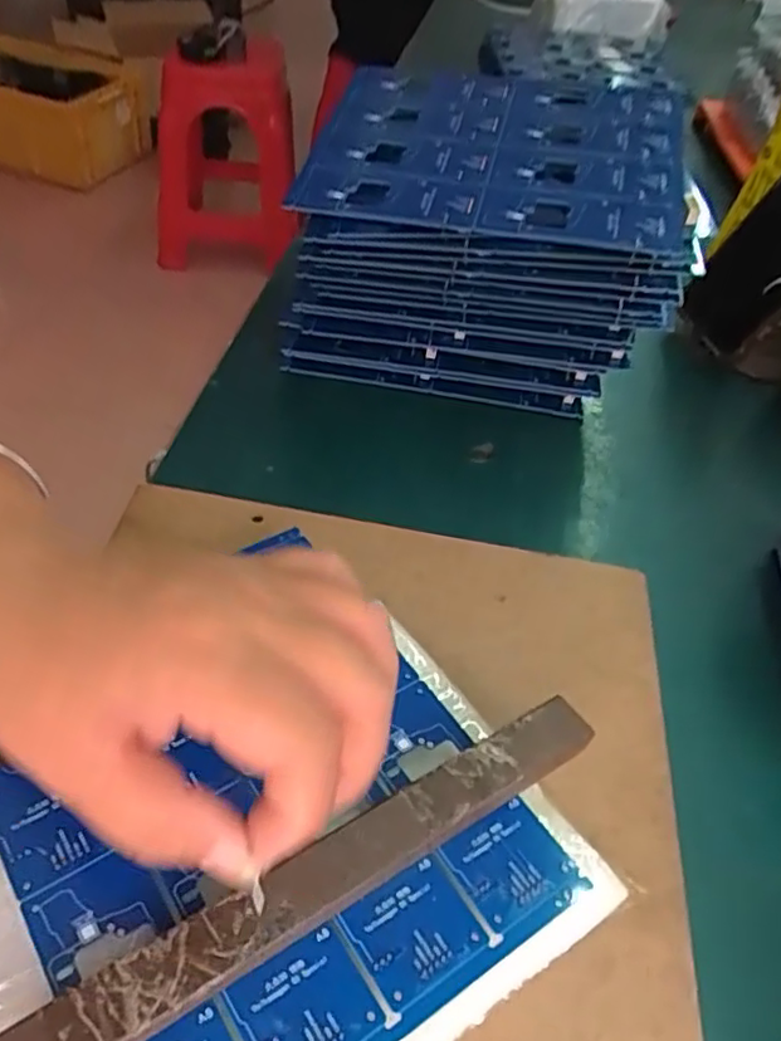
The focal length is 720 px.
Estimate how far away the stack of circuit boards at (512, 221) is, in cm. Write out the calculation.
Edges: (298, 249), (690, 247)
Physical span ≈ 23.8 cm
Span in the image = √((690 - 298)² + (249 - 247)²) = 392 px
Distance = focal length × physical span / span in the image = 720 × 23.8 / 392 = 43.7 cm
